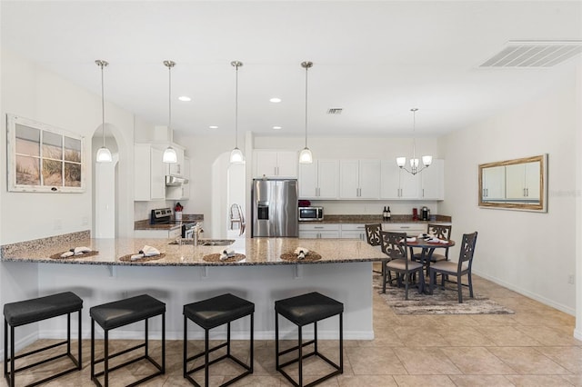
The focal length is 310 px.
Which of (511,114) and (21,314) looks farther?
(511,114)

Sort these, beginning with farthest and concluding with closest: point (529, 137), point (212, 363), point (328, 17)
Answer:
point (529, 137) > point (212, 363) > point (328, 17)

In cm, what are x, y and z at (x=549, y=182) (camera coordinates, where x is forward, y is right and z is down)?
(380, 319, -14)

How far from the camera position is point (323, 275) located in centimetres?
294

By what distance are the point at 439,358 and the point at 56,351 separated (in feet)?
11.0

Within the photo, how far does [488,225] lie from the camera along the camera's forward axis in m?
4.93

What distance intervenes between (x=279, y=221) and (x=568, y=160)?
420 cm

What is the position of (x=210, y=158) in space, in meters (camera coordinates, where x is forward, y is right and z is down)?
(6.27, -1.63, -0.71)

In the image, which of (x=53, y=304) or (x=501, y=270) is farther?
(x=501, y=270)

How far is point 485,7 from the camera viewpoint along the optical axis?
2039 millimetres

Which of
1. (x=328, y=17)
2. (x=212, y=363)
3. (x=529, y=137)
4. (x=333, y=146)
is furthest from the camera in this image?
(x=333, y=146)

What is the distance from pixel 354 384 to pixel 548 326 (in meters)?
2.46

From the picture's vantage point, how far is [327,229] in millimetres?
6113

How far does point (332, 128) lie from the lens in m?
5.58

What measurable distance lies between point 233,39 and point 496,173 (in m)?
4.35

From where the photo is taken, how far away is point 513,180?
4375mm

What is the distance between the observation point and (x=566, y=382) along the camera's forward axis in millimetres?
2320

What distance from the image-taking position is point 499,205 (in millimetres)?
4645

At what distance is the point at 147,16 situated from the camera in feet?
6.96

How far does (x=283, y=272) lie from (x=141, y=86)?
8.52ft

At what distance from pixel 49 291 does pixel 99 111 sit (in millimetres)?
2138

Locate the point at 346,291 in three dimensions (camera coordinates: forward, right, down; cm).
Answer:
(296, 53, 94)
